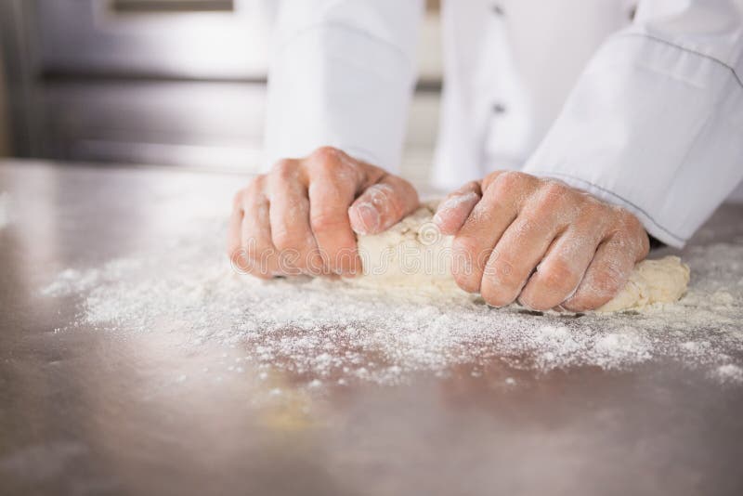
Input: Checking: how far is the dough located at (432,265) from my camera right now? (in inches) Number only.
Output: 17.1
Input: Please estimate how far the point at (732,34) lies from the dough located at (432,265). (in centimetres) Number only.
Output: 20.2
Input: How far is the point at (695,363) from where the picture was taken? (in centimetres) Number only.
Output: 34.9
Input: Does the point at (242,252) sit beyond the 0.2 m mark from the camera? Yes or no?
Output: Yes.
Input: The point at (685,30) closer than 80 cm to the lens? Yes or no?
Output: Yes.
